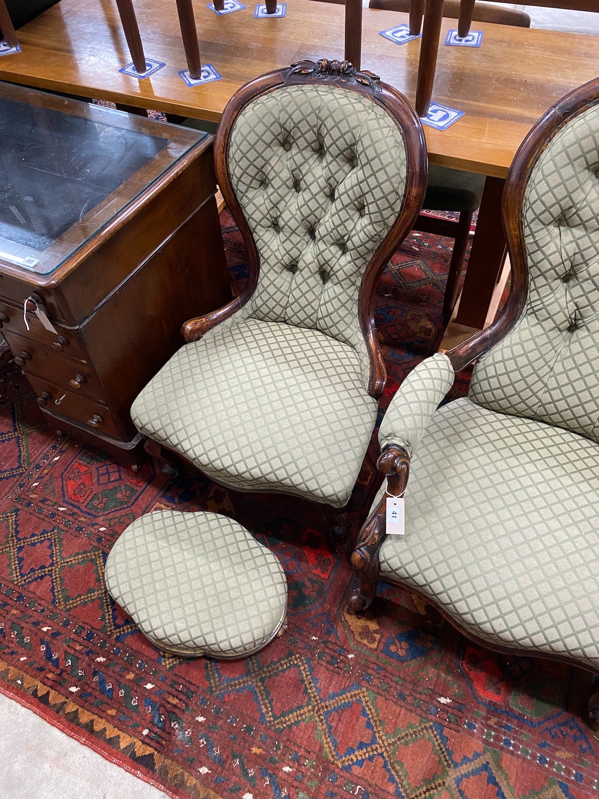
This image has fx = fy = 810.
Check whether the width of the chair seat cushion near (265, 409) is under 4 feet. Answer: yes
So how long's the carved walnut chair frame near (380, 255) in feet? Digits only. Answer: 3.2
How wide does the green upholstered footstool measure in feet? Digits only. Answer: 1.4
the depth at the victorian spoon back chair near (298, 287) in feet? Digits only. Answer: 6.5
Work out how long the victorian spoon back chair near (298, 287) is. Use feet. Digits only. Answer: 3.3
